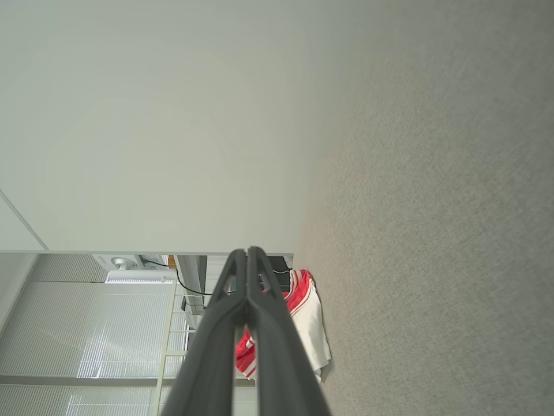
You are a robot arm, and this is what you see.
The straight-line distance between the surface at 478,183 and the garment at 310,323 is 29.3 cm.
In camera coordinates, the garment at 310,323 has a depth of 39.2 cm.
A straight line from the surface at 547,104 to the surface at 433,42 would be 10.6 cm long.
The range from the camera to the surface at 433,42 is 20.5 cm.
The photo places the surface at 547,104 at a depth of 12.7 cm.
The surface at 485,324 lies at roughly 15.5 cm from the camera.
